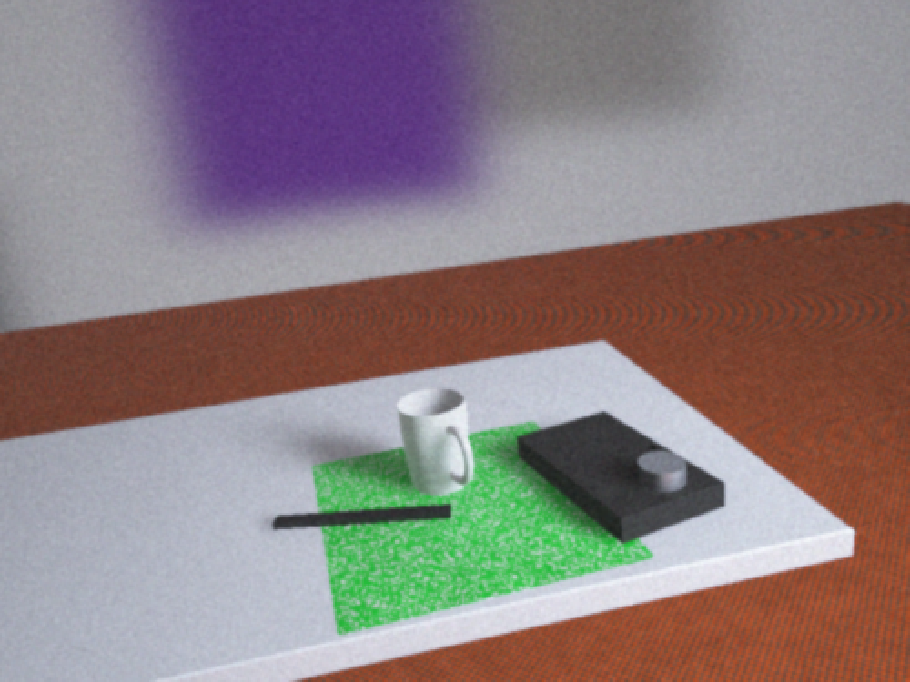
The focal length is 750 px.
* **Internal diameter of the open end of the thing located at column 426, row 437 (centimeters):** 7.3 centimetres
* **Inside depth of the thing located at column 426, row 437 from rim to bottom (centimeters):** 9.3 centimetres
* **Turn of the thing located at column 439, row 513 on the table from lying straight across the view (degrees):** 2 deg
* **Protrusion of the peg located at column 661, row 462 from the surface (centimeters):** 2.0 centimetres
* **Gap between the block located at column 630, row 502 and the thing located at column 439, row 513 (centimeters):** 11.3 centimetres
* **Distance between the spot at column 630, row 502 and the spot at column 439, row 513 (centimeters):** 19.3 centimetres
